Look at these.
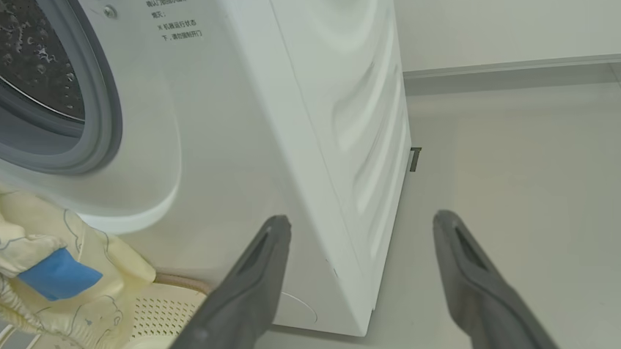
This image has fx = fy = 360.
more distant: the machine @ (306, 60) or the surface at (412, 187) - The surface at (412, 187).
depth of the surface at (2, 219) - 32.0cm.
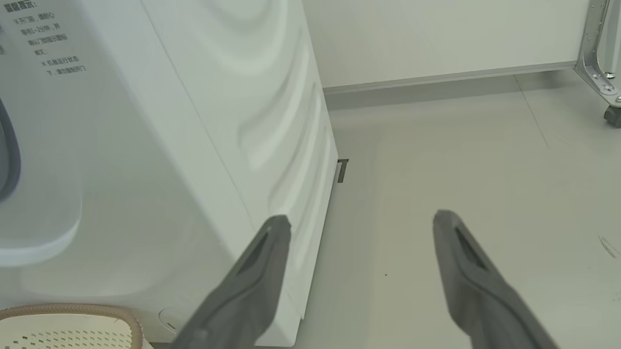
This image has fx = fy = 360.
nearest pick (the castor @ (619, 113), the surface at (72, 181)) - The surface at (72, 181).
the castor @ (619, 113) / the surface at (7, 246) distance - 103.2cm.
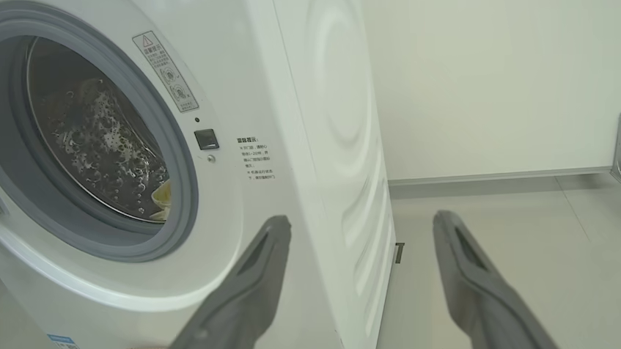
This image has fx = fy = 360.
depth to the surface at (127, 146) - 62.8cm.
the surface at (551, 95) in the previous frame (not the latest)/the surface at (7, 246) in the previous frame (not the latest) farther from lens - The surface at (551, 95) in the previous frame (not the latest).
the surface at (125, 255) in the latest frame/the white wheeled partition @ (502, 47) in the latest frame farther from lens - The white wheeled partition @ (502, 47) in the latest frame.
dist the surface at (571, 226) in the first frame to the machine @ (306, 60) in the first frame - 50.1cm.
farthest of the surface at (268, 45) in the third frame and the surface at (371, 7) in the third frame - The surface at (371, 7) in the third frame.
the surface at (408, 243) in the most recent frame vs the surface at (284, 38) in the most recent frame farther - The surface at (408, 243) in the most recent frame.
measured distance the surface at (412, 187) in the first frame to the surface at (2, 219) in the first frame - 58.3cm.
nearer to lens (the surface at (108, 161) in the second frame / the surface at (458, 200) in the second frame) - The surface at (108, 161) in the second frame.
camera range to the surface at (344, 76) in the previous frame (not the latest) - 88.2cm.
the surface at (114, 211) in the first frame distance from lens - 46.7cm.
